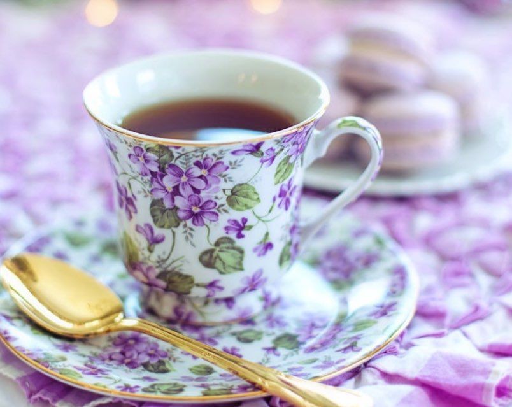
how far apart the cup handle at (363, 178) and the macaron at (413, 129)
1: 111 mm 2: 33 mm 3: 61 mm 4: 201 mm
1: 111 mm
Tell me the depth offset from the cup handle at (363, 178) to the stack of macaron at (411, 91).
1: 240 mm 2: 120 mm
2: 120 mm
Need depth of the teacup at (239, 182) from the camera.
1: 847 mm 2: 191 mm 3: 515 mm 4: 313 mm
4: 313 mm
